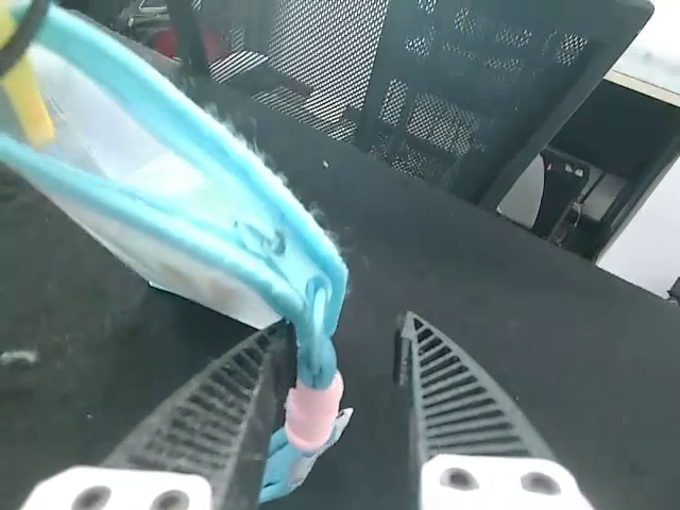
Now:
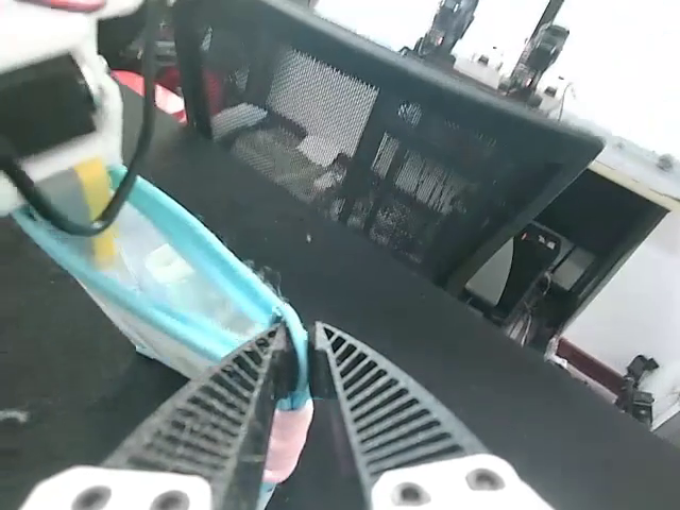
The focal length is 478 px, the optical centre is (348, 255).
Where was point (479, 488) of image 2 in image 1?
on the gripper
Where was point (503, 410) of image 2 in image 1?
[557, 317]
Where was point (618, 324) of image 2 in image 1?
[655, 250]
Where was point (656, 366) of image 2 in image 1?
out of view
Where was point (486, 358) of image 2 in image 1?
[531, 267]
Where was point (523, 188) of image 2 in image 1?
[557, 76]
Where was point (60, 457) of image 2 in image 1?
[74, 395]
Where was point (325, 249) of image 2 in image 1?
[342, 172]
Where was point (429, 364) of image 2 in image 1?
[470, 277]
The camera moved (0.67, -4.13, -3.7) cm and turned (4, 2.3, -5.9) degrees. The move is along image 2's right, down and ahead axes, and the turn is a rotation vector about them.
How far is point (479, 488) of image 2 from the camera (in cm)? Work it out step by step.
Match in image 1: it moves with the camera, so can't triangulate
Depth by eye ≈ 7.7 cm
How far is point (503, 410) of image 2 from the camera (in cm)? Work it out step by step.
Match in image 1: (557, 317)
Lens distortion: small
Corrected for the turn = (557, 317) rotated by (-4, -2.3, 5.9) degrees = (528, 370)
Shift in y = 370 − 410 = -40 px
Pixels from centre = 370 − 255 = 115 px
Depth = (focal length × move down − pixels from centre × move ahead) ÷ shift = (478 × (-4.13) − 115 × (-3.7)) ÷ (-40) = (-1974.14 − (-425.5)) ÷ (-40) = -1548.64 ÷ (-40) = 38.7 cm
